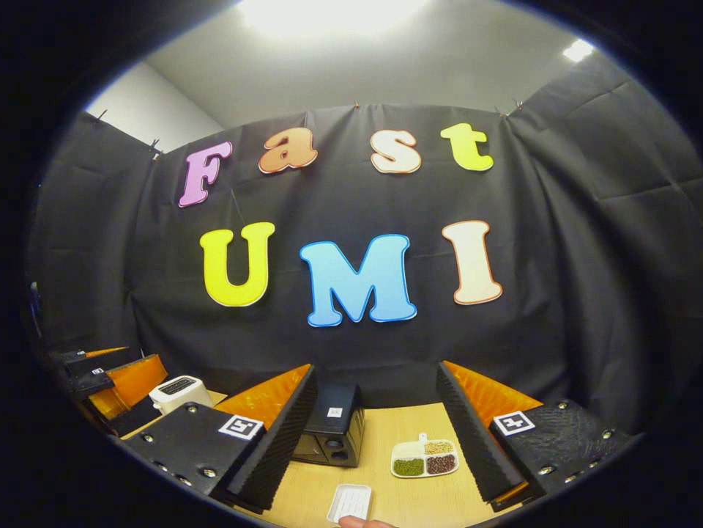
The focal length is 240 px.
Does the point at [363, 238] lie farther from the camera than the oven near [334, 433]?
yep
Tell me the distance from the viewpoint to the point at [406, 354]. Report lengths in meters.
0.662 meters
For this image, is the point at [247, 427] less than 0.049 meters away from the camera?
nope
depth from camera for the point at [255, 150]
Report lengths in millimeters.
794 millimeters
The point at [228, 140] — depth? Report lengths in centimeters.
81.3 centimeters
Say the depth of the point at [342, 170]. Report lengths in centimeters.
75.5 centimeters
